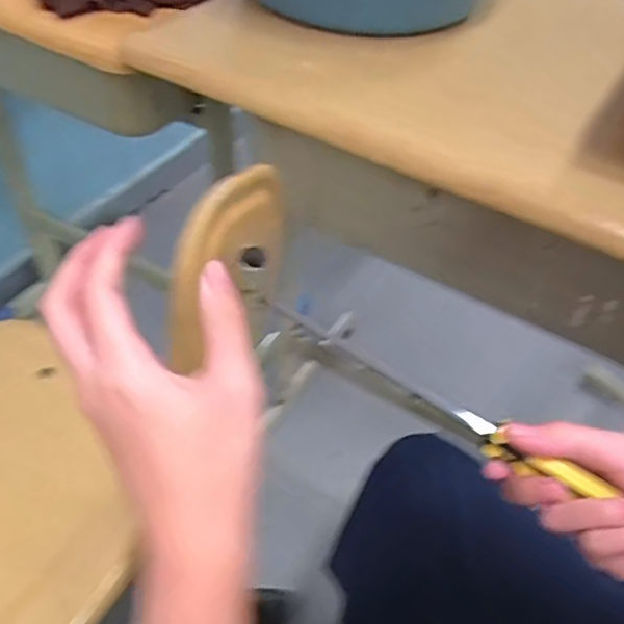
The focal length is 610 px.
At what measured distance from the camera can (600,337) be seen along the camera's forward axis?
1.588 ft

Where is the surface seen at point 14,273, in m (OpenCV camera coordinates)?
(-0.579, -0.076, 1.198)

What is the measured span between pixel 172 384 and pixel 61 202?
131.6 cm

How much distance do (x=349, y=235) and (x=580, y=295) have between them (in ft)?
0.687

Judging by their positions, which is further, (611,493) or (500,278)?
(500,278)

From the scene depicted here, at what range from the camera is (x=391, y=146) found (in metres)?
0.404

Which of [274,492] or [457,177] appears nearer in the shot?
[457,177]

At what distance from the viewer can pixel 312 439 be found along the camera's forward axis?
1040 mm

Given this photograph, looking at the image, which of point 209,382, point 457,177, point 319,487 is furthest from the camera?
point 319,487

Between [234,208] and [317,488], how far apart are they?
2.570 ft

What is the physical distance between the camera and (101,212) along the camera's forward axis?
4.844 feet

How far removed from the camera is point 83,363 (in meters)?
0.250

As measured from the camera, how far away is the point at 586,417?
1.193 m

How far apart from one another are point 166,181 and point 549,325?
1.190m

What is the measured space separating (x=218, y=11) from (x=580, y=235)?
0.358m

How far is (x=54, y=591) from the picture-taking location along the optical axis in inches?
21.43

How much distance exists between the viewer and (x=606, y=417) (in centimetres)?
118.0

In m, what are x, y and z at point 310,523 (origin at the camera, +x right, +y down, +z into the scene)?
(-0.002, 0.363, 1.065)

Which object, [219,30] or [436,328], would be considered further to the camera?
[436,328]

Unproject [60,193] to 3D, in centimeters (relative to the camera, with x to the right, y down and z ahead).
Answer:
(-57.7, -27.2, 140.8)

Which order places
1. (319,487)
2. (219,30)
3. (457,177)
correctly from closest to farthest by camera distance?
(457,177)
(219,30)
(319,487)

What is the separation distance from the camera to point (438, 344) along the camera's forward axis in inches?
47.57

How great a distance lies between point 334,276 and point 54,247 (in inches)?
21.38
